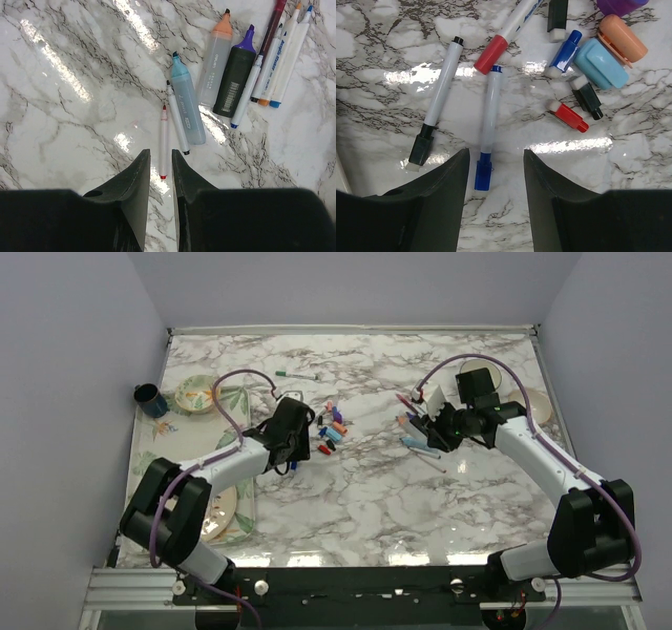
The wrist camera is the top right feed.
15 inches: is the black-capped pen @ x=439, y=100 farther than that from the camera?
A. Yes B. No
B. No

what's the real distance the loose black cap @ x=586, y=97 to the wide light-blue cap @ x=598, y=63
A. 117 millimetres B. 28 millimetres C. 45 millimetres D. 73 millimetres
B. 28 millimetres

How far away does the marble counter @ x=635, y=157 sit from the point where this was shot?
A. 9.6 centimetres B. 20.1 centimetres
B. 20.1 centimetres

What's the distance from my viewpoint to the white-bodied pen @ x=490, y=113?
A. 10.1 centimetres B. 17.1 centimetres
B. 17.1 centimetres

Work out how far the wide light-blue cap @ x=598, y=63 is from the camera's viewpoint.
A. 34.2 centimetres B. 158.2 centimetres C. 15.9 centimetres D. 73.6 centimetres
C. 15.9 centimetres

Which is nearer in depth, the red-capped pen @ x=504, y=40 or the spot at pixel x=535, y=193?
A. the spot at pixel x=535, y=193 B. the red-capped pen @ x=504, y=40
A. the spot at pixel x=535, y=193

